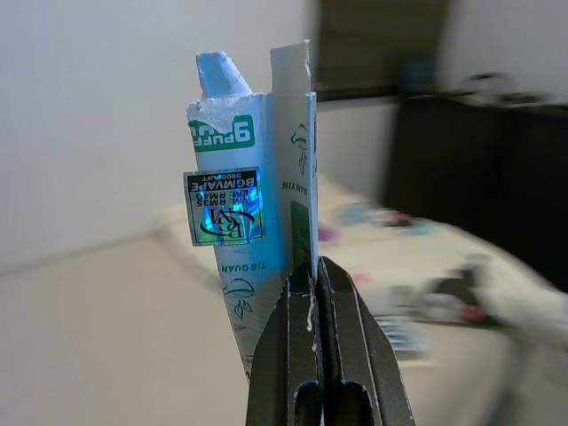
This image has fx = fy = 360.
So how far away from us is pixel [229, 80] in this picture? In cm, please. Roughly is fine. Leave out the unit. 11
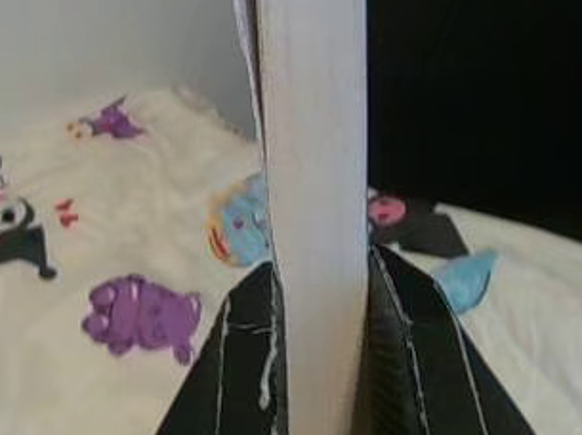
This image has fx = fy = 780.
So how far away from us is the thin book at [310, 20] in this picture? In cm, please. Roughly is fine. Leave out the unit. 9
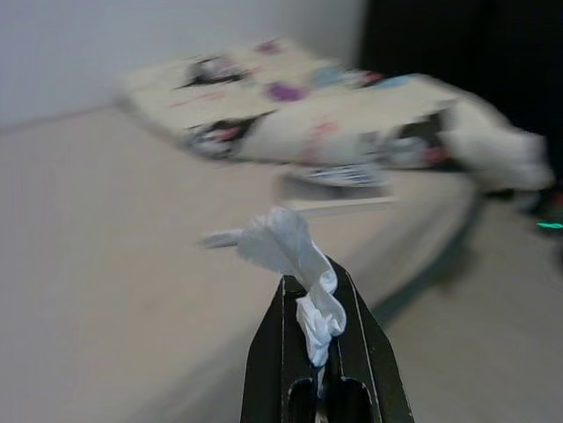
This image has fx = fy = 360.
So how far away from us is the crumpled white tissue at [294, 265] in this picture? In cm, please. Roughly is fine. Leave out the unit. 9
